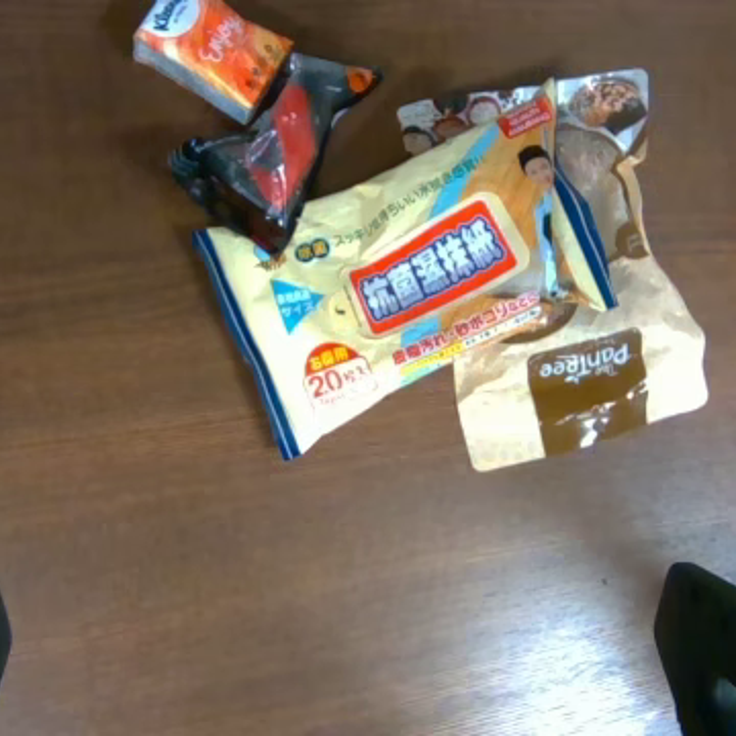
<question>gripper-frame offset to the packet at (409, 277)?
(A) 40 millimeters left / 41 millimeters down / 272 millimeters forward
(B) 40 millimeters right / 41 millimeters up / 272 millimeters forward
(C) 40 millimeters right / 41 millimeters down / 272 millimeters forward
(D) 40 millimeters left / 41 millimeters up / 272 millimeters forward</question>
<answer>C</answer>
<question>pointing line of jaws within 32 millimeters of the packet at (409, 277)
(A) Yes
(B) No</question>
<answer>B</answer>
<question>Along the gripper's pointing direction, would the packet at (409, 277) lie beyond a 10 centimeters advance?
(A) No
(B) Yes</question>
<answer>B</answer>
